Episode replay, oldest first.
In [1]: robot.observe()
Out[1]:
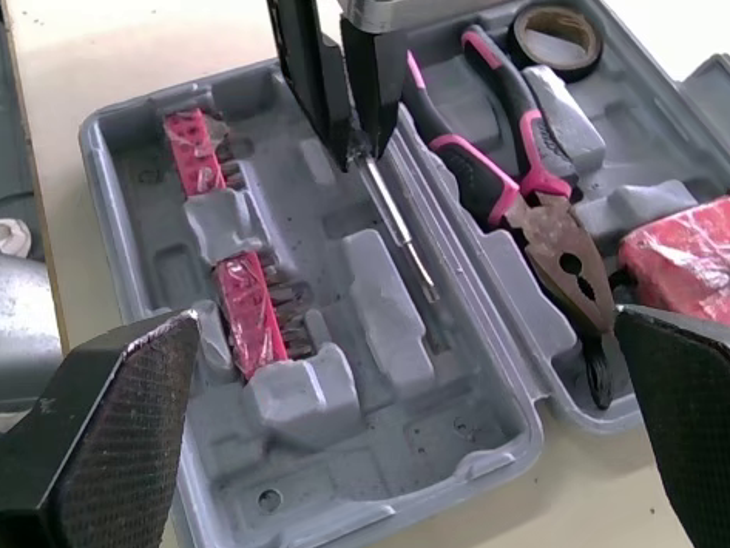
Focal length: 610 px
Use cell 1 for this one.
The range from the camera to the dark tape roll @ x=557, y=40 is 29.1 centimeters.
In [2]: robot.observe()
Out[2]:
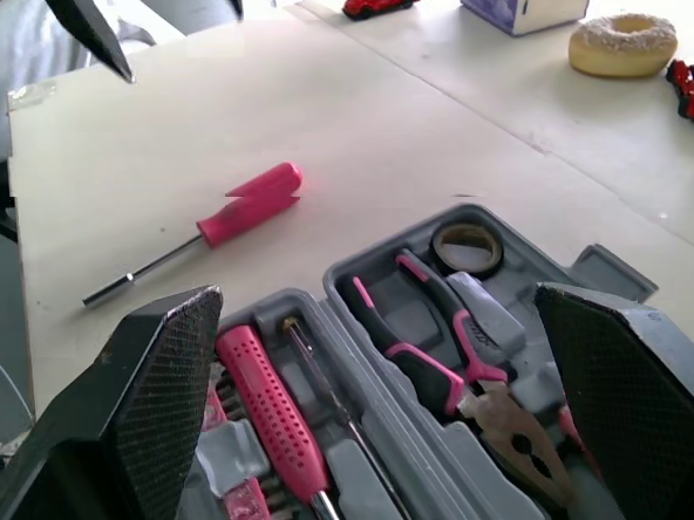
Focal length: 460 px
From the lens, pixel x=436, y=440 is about 20.3 centimeters away.
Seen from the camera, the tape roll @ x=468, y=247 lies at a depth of 29.0 centimeters.
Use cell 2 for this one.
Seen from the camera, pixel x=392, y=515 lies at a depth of 18.8 centimeters.
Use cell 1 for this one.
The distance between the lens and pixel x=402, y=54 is 21.1 centimeters.
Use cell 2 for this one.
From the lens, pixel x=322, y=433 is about 22.1 centimeters away.
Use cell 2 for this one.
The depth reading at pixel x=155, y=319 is 7.3 centimeters.
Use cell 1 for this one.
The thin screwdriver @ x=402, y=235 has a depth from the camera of 23.0 centimeters.
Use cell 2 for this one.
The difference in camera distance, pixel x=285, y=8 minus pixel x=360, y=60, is 13.0 centimeters.
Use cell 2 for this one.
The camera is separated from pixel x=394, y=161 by 37.3 centimeters.
